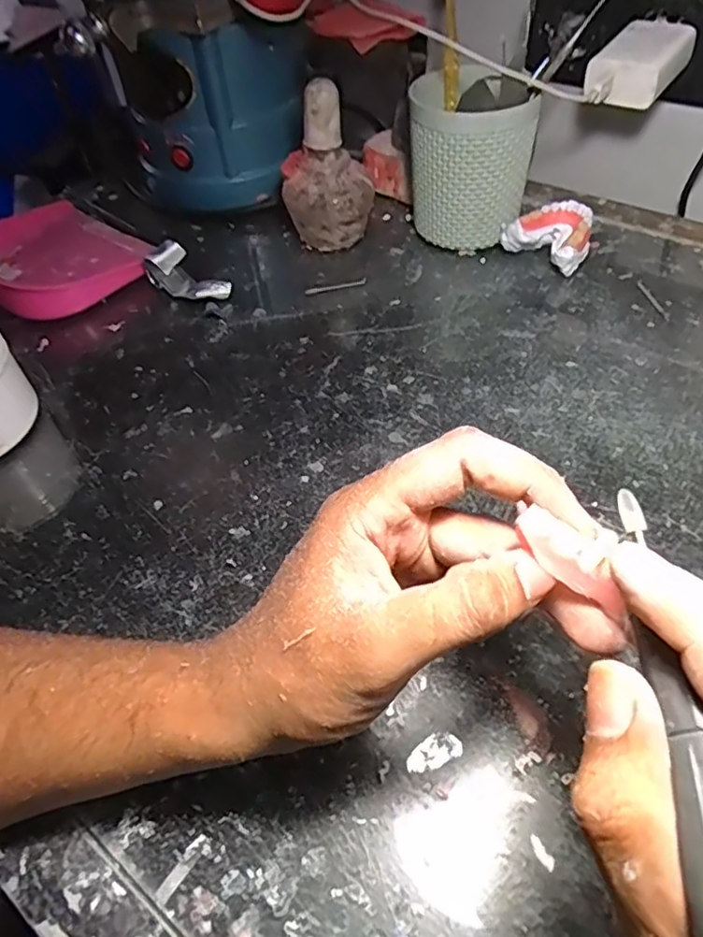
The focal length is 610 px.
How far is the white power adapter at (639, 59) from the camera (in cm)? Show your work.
Opposite edges: (680, 22), (606, 105)
Actual span ≈ 8.1 cm
Span in pixels = √((680 - 606)² + (105 - 22)²) = 111 px
Depth = focal length × actual span / span in pixels = 610 × 8.1 / 111 = 44.5 cm
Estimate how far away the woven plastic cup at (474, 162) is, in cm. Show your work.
Opposite edges: (439, 72), (439, 247)
Actual span ≈ 13.9 cm
Span in pixels = 247 - 72 = 175 px
Depth = focal length × actual span / span in pixels = 610 × 13.9 / 175 = 48.5 cm
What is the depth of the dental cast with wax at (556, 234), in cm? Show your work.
Opposite edges: (504, 227), (583, 262)
Actual span ≈ 6.8 cm
Span in pixels = √((583 - 504)² + (262 - 227)²) = 86 px
Depth = focal length × actual span / span in pixels = 610 × 6.8 / 86 = 48.2 cm
